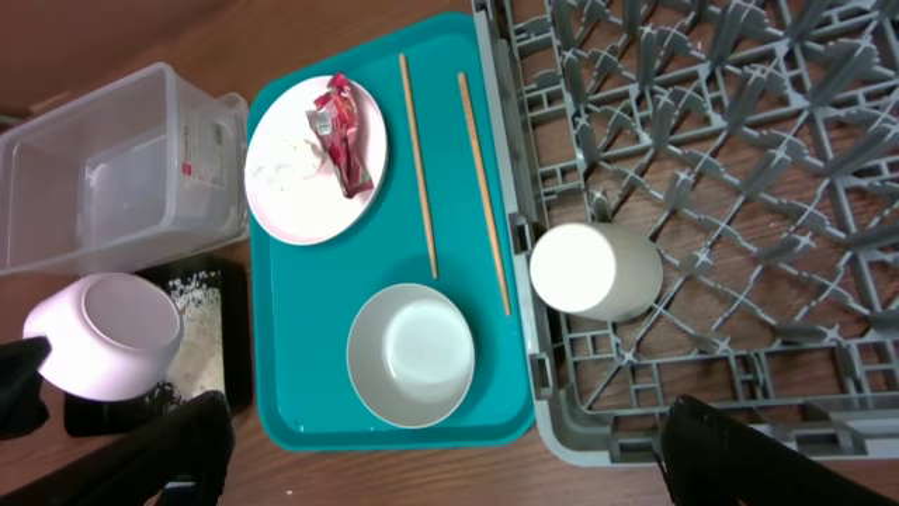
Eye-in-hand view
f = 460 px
Operator: Thinking about the white cup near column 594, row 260, would the large white plate near column 306, row 215 need to go farther away from the camera or closer to the camera to end up in the same spot?
Robot: Closer.
Operator: if the fingers only open to 3 cm, is the white cup too wide for them?
Robot: Yes.
Operator: To reach the white cup, does the large white plate near column 306, row 215 need to go left or right, judging by the image?
Robot: Right.
